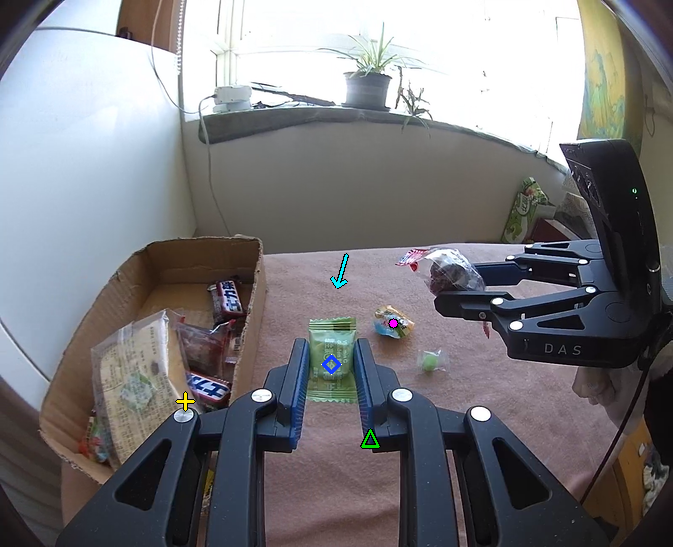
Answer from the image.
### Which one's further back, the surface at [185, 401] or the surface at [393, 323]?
surface at [393, 323]

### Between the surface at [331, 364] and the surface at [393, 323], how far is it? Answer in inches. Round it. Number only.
6

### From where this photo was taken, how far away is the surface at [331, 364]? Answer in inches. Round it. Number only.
5

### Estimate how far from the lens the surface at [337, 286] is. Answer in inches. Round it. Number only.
12

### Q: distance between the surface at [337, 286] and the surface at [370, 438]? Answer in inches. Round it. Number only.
10

